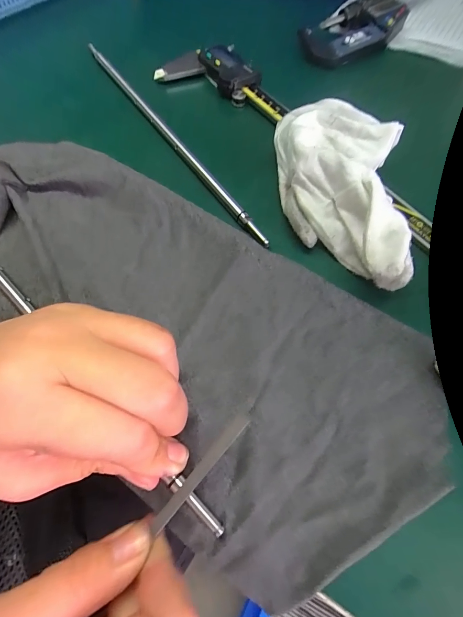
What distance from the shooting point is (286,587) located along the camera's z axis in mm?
121

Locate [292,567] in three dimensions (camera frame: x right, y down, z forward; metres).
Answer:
(0.023, 0.099, 0.122)

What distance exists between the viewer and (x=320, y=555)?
0.122 m

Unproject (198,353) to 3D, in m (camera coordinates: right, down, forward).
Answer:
(-0.017, 0.023, 0.160)

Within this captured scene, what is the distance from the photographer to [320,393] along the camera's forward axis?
151 mm

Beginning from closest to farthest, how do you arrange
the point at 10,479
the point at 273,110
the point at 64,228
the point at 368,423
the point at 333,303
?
the point at 10,479
the point at 368,423
the point at 333,303
the point at 64,228
the point at 273,110

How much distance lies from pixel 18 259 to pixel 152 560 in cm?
17.1

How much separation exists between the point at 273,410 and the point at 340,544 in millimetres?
56

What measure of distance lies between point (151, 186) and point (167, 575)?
20.0cm

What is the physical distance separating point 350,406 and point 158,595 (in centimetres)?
10.6

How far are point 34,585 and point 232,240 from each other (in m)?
0.173

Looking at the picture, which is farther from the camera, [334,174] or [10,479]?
[334,174]

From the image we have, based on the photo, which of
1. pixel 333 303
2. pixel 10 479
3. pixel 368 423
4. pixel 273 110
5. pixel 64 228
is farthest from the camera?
pixel 273 110

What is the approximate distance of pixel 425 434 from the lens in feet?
0.469

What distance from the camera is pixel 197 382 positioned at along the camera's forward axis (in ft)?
0.504

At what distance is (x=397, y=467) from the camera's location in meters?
0.136

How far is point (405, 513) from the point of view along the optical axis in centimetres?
12.7

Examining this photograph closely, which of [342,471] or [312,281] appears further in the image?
[312,281]

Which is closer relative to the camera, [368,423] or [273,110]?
[368,423]

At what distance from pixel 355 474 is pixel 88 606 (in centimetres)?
11.4

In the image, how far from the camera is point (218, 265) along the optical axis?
0.591 ft

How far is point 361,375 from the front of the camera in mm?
155

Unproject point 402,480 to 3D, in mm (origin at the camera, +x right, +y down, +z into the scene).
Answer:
(72, 72, 134)
